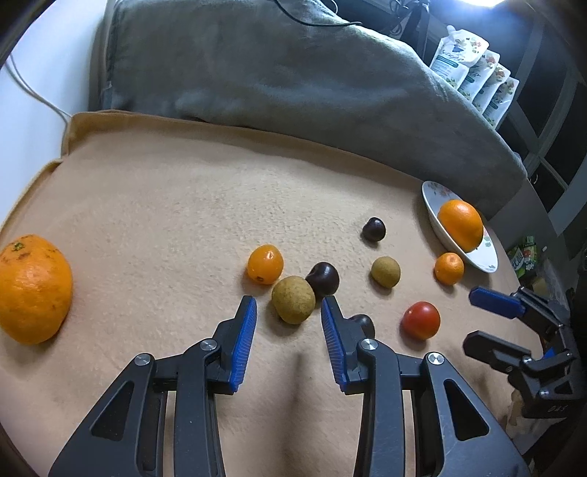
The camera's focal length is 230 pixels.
Measured from the camera, the farther of the spot at 420,293 and the spot at 223,374 is the spot at 420,293.
Measured from the camera, the spot at 159,193 is 17.2 cm away.
The direct distance between the spot at 132,150 and the spot at 409,190 works out to 38.0 cm.
The depth of the spot at 409,190 minus the depth of the spot at 132,150 comes out to 11.8 cm.
The estimated depth of the spot at 450,224 from the camera is 23.4 cm.
From the viewpoint of this photo, the spot at 332,98 is 21.6 cm away.
